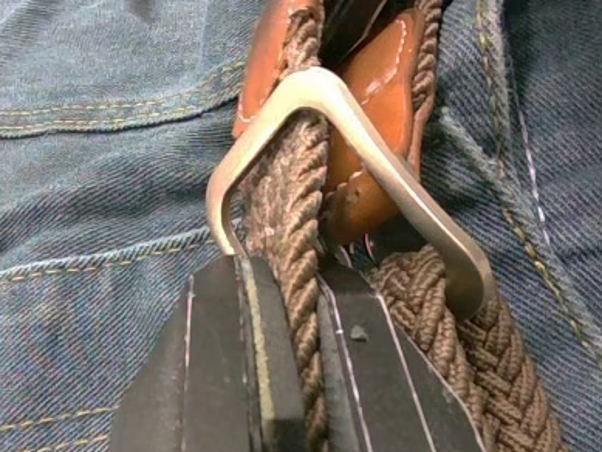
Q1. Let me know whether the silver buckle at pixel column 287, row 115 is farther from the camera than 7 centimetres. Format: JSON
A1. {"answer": true}

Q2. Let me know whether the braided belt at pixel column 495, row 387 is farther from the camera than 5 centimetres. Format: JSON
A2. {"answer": true}

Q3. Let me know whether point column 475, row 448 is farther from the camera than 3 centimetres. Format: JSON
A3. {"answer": true}

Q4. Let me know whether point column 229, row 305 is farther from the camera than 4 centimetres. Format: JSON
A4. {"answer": true}

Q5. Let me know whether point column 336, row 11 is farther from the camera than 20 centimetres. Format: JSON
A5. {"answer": false}

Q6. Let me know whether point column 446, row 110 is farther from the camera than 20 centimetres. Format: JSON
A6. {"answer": false}

